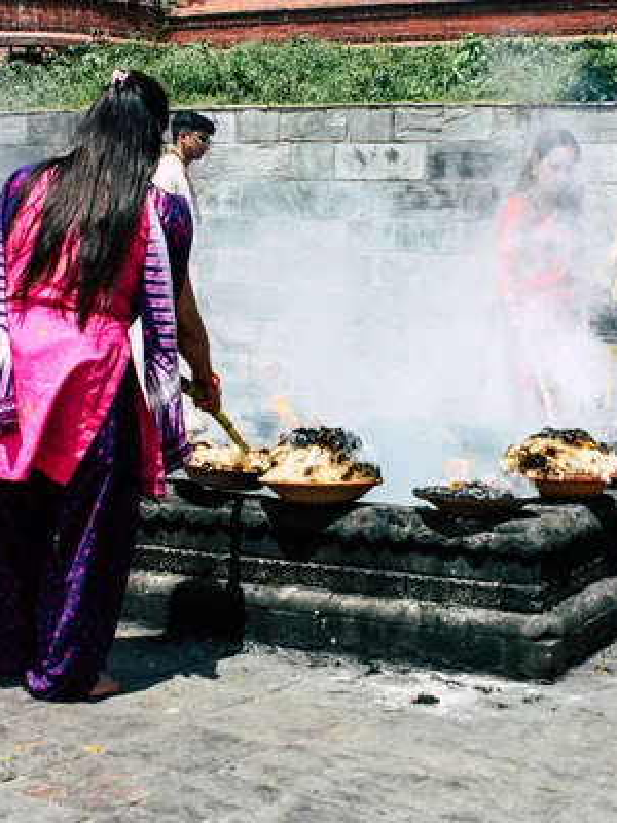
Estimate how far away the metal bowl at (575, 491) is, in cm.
551.2
